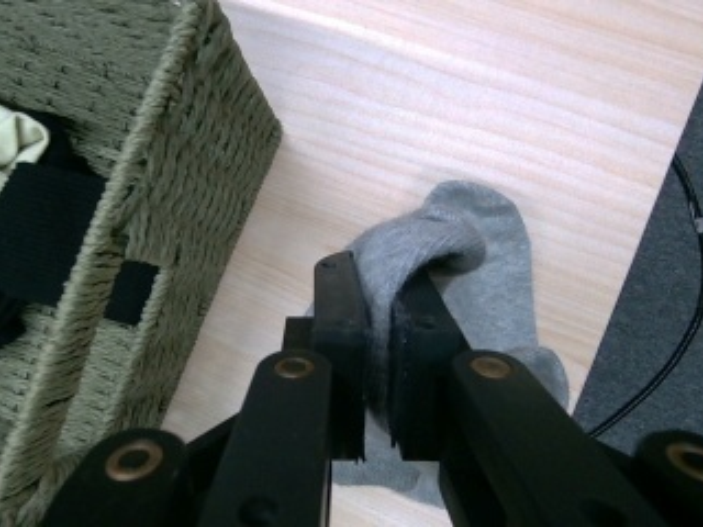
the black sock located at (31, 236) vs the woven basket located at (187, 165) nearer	the woven basket
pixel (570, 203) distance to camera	25cm
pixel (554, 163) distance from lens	25cm
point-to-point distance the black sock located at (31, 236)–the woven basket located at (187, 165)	12cm
